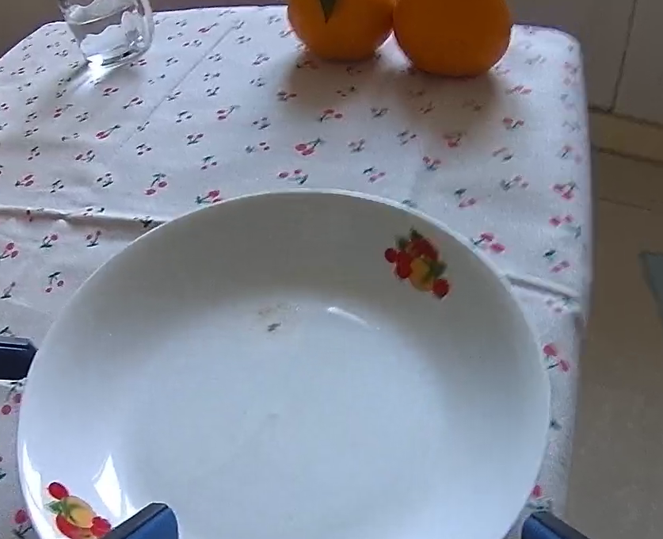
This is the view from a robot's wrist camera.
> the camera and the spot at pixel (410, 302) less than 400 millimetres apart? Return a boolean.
true
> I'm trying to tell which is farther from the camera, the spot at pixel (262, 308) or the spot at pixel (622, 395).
The spot at pixel (622, 395), I'd say.
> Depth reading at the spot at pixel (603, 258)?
The spot at pixel (603, 258) sits about 1008 millimetres away.
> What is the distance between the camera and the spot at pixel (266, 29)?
The depth is 481 millimetres.
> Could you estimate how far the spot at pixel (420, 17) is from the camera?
Roughly 369 millimetres.
